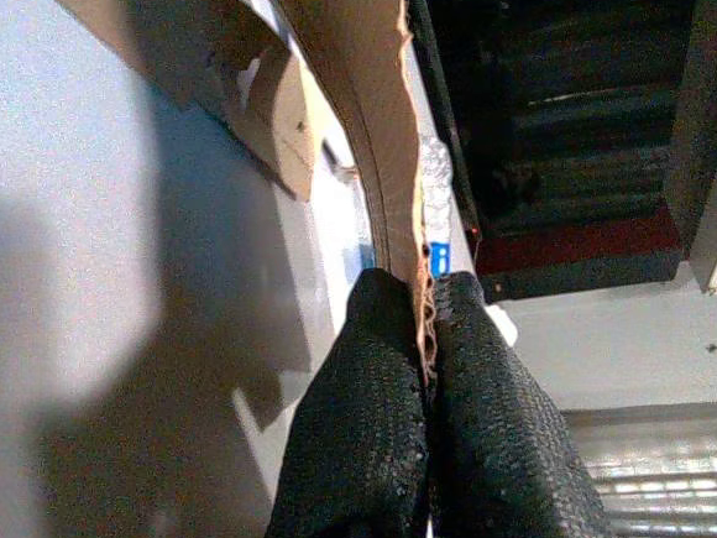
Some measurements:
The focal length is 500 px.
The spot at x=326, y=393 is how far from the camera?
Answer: 65 mm
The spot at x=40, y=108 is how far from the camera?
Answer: 87 mm
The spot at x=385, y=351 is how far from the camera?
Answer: 68 mm
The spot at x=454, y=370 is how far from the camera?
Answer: 67 mm
